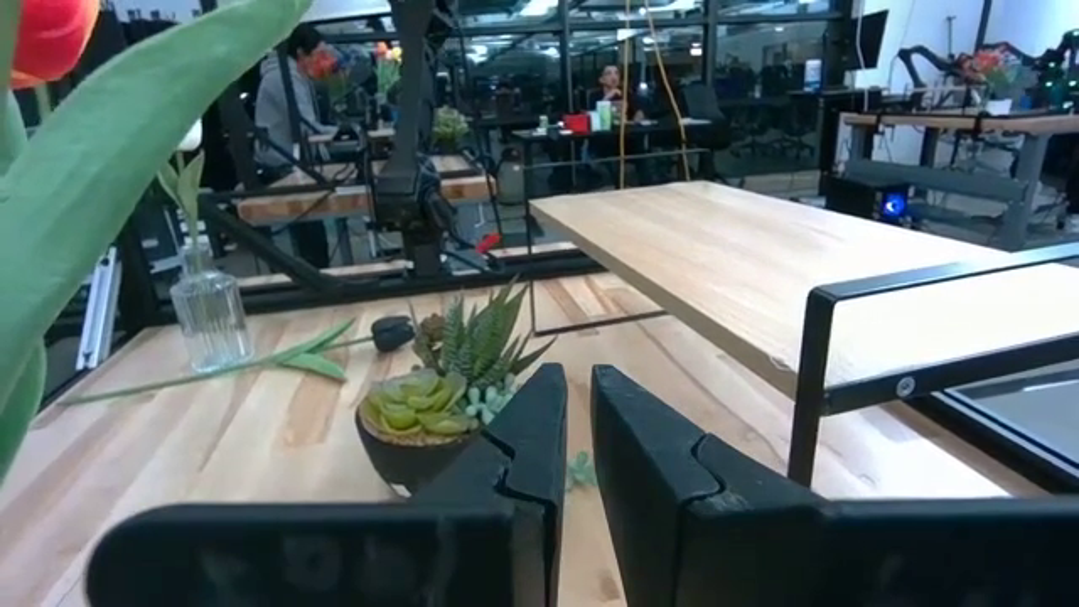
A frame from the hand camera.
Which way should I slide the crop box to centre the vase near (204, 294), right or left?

left

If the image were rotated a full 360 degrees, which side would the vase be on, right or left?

left

